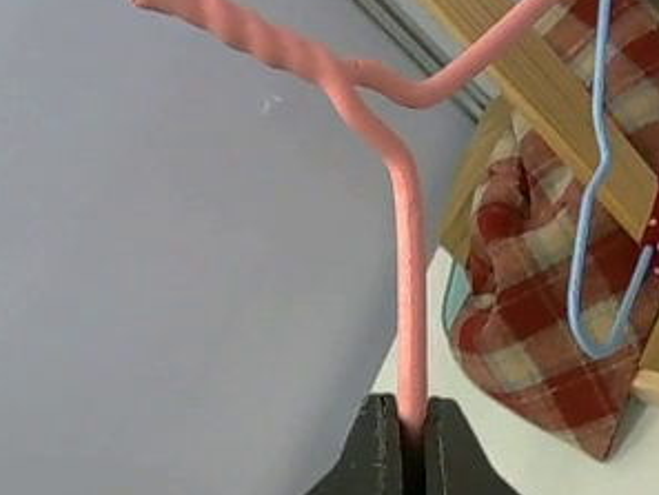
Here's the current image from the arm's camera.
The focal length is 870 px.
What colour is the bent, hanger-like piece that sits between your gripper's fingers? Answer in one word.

Pink

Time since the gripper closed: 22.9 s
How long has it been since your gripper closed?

22.9 s

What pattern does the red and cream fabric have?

It has a plaid pattern of crossing bands.

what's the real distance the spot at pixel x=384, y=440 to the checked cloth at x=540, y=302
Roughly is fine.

64 cm

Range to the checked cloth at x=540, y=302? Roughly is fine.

73 cm

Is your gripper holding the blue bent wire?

No, it isn't.

